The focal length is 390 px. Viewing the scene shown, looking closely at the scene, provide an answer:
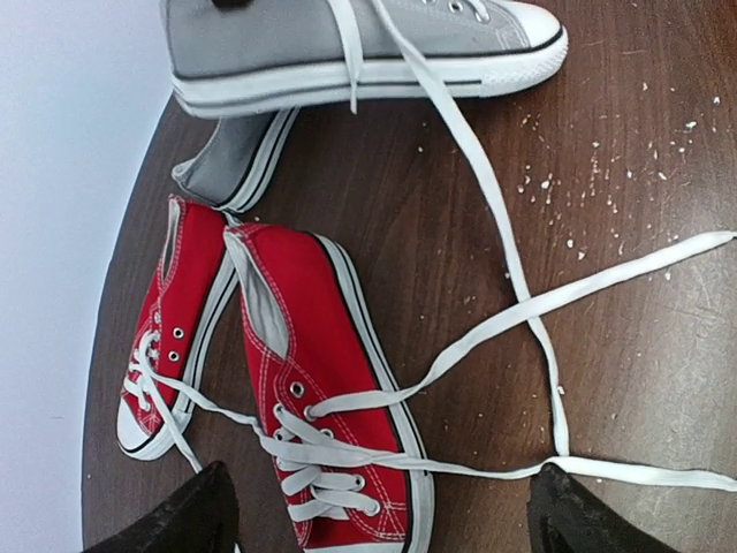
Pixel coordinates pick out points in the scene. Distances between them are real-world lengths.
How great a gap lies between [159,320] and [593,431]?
12.56 inches

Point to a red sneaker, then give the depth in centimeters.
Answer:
(323, 380), 21.8 centimeters

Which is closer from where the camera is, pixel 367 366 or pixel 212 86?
pixel 212 86

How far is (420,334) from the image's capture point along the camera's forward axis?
0.235 m

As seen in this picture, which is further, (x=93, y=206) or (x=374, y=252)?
(x=93, y=206)

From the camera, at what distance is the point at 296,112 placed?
32.1cm

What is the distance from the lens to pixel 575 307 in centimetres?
19.6

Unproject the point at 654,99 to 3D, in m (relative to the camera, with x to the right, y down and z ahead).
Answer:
(0.181, -0.123, 0.189)

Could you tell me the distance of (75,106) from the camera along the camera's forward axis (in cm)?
37.2

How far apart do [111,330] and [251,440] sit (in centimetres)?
28.9

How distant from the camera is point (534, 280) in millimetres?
209

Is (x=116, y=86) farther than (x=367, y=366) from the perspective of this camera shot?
Yes

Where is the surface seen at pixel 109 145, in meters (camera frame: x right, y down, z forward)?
(-0.380, -0.201, 0.432)

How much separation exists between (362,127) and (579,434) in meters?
0.263

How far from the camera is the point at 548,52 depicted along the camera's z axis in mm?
183

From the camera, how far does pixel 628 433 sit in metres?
0.169

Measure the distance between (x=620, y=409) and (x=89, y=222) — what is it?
24.07 inches

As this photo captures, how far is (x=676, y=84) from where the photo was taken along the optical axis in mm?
182
